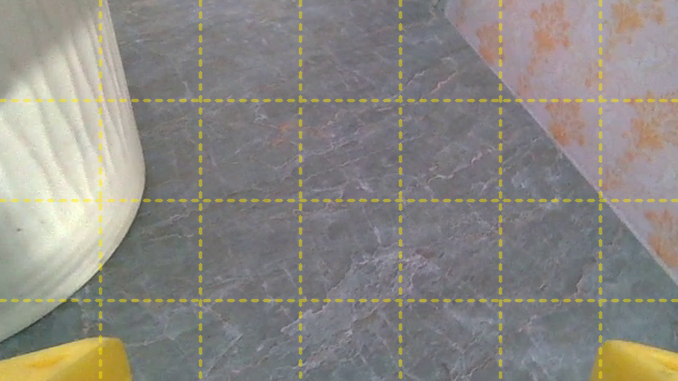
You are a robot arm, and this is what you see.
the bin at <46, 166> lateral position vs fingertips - 13.4 cm left.
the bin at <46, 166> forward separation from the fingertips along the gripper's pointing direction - 11.2 cm.
